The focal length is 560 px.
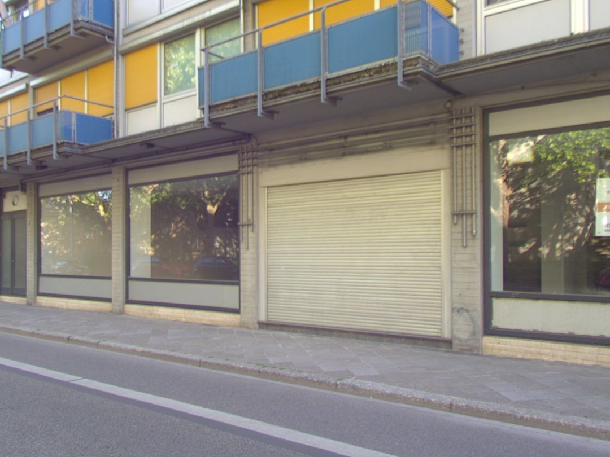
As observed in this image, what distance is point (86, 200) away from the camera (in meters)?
15.4

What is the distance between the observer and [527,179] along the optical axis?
42.3 feet

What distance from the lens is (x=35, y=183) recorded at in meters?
15.0

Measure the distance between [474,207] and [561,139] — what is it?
4.94 ft

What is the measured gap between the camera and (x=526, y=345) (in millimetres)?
7898

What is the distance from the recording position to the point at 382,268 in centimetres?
911

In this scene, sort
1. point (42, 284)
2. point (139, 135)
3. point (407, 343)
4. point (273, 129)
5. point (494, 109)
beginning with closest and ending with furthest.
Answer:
1. point (494, 109)
2. point (407, 343)
3. point (273, 129)
4. point (139, 135)
5. point (42, 284)

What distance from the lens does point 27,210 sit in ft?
49.3

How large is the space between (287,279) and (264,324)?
92cm

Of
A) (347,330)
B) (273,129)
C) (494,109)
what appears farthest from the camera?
(273,129)

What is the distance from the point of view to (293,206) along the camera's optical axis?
396 inches

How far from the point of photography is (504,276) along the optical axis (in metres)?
8.68

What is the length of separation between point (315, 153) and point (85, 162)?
6.22m

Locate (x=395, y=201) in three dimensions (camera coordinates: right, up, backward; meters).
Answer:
(1.38, 0.41, -9.01)

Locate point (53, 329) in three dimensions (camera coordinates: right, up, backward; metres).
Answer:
(-5.10, -2.00, -10.87)

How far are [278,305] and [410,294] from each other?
2.50 m

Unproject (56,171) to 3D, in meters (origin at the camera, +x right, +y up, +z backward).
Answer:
(-6.54, 1.49, -14.17)

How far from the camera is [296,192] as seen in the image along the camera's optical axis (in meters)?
10.0

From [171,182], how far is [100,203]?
18.2 ft

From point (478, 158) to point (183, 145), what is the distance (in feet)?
19.1

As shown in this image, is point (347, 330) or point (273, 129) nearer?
point (347, 330)

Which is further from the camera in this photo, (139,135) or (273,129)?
(139,135)

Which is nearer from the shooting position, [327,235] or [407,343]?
[407,343]
